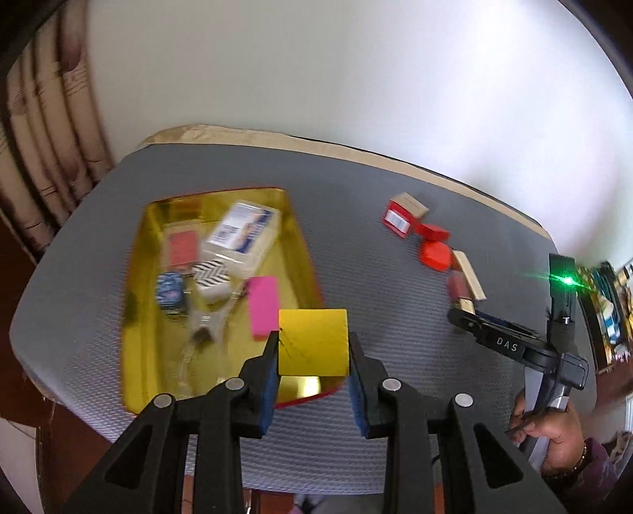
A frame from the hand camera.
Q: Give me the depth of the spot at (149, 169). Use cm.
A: The depth is 36.1 cm.
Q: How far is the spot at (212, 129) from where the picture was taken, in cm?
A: Close to 45.1 cm.
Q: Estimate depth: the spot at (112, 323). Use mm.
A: The depth is 200 mm.
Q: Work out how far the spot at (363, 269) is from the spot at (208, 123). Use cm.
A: Approximately 51.2 cm.
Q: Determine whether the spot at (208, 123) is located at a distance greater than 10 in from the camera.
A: yes
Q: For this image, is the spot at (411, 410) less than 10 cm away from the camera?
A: yes
